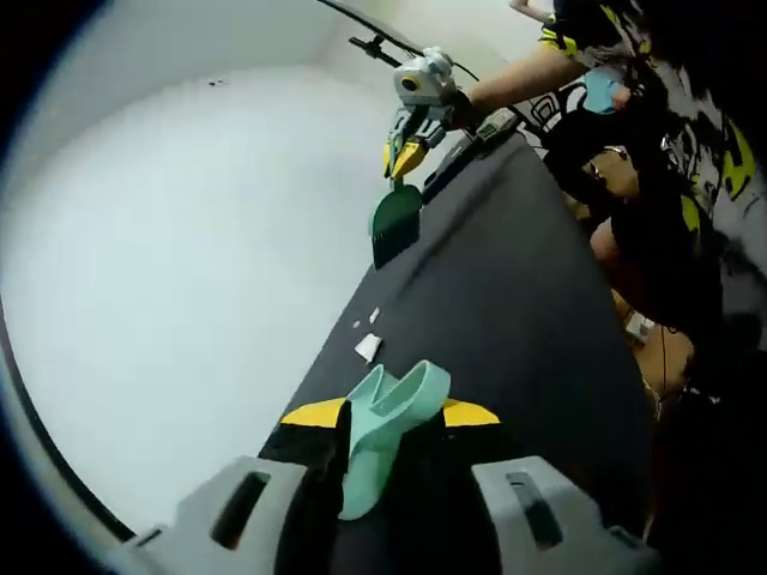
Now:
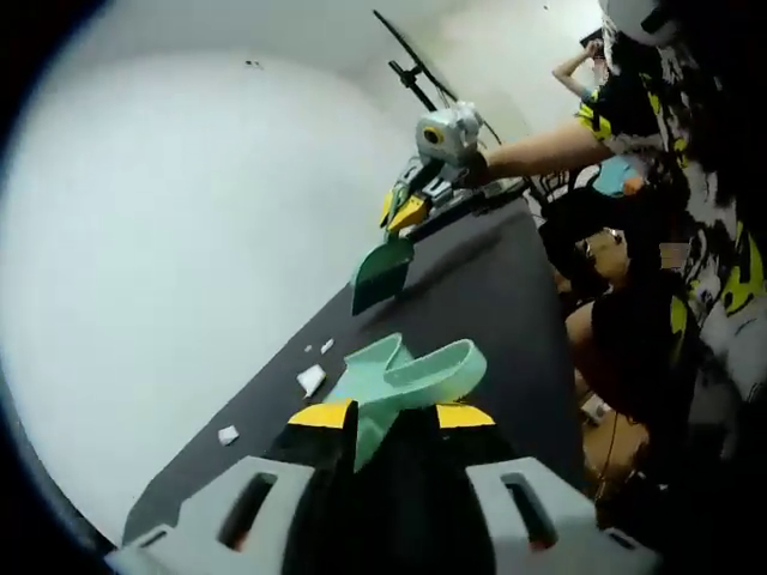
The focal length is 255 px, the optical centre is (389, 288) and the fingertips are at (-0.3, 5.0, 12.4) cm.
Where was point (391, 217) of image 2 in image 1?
[392, 165]
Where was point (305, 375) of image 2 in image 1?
[361, 345]
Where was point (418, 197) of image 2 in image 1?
[412, 141]
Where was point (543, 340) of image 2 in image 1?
[572, 270]
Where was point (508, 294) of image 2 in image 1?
[527, 223]
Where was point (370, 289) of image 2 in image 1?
[388, 239]
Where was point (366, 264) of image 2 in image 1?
[378, 214]
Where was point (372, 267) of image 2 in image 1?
[385, 217]
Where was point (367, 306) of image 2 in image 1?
[389, 258]
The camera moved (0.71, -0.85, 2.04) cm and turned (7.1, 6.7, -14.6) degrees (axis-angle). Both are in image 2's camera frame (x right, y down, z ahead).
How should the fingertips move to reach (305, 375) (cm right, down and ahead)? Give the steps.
Same point in image 1: (361, 345)
Lens distortion: small
Corrected for the turn = (361, 345) rotated by (-7.1, -6.7, 14.6) degrees = (310, 367)
Disparity in y = 367 - 375 = -8 px, too small to triangulate
Depth ≈ 31.3 cm
Right of the camera ≈ -11.2 cm
Down from the camera ≈ 11.6 cm
Offset = (right, down, depth) - fingertips = (-11.2, 11.6, 31.3) - (-0.3, 5.0, 12.4) = (-10.9, 6.6, 18.9) cm
If I closed now, would that point be between the fingertips? no
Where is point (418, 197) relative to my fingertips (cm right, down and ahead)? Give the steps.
Same point in image 1: (412, 141)
Lens distortion: too large to triangulate
Depth ≈ 30.9 cm
Right of the camera ≈ 3.8 cm
Down from the camera ≈ -11.7 cm
Offset = (right, down, depth) - fingertips = (3.8, -11.7, 30.9) - (-0.3, 5.0, 12.4) = (4.1, -16.7, 18.5) cm
If I closed now, would that point be between the fingertips? no
